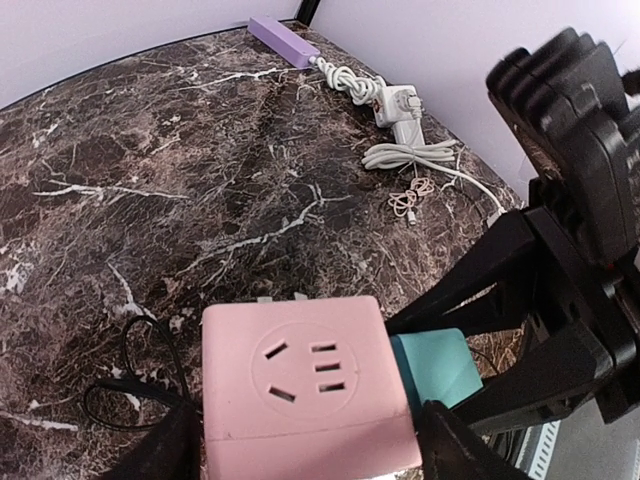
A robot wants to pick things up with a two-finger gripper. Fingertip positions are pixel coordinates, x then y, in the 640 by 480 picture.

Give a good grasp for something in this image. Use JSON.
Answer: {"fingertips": [[401, 183], [424, 205]]}

